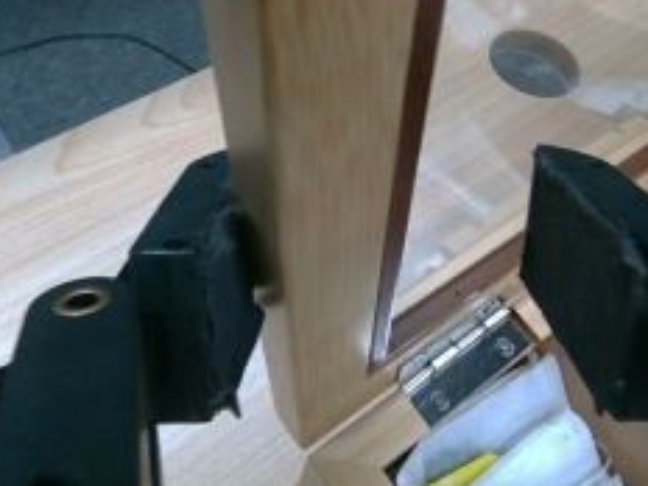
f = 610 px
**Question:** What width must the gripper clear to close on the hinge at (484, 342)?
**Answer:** 16 millimeters

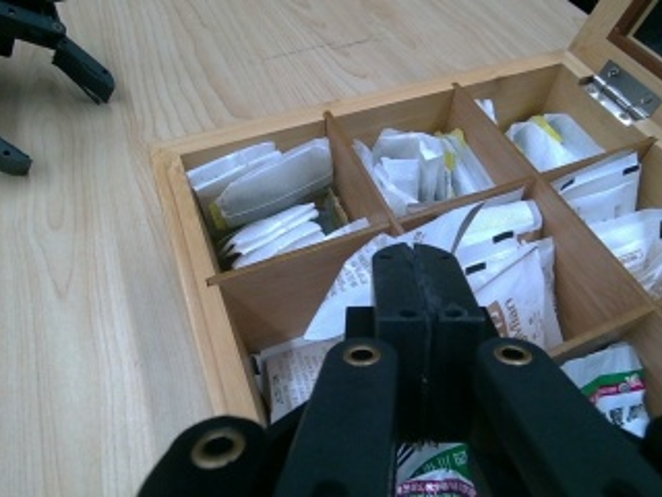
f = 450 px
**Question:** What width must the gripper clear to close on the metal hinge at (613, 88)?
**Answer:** 19 millimeters

